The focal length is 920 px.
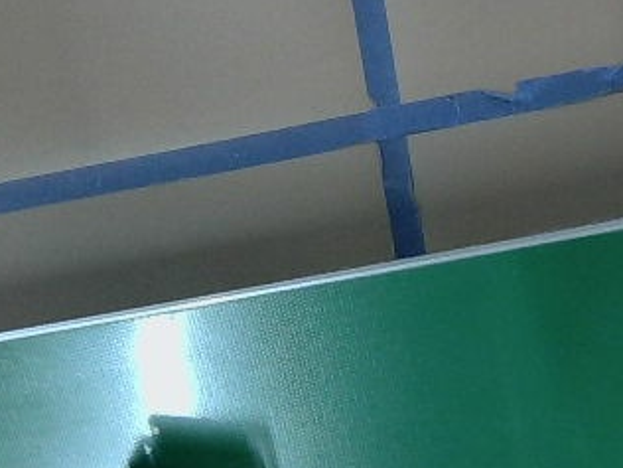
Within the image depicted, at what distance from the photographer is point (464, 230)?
29.2 centimetres

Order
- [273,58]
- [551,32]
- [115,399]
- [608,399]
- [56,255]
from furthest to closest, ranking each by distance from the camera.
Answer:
[56,255], [273,58], [551,32], [115,399], [608,399]

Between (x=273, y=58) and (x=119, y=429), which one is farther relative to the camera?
(x=273, y=58)

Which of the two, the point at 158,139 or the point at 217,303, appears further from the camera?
the point at 158,139

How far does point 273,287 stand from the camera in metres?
0.234

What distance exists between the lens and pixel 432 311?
225mm

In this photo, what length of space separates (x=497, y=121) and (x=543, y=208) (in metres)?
0.031

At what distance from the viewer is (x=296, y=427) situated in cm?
23.5

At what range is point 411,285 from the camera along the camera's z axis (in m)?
0.226

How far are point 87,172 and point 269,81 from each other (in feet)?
0.225

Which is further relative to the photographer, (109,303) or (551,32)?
(109,303)

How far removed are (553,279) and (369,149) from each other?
0.315 ft

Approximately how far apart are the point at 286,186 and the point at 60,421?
0.338 feet

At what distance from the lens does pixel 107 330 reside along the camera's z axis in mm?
244

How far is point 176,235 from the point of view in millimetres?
314

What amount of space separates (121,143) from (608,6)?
0.161 m

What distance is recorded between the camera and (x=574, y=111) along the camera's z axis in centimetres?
28.1

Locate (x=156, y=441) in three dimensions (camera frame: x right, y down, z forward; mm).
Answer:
(-41, 55, 244)

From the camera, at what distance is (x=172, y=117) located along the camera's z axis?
0.311 metres

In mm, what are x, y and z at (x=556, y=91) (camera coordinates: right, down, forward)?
(75, -44, 281)

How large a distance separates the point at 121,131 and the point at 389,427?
143 millimetres

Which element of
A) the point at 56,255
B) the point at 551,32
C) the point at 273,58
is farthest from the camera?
the point at 56,255

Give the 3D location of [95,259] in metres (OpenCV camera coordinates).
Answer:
(-0.072, 0.009, 0.321)
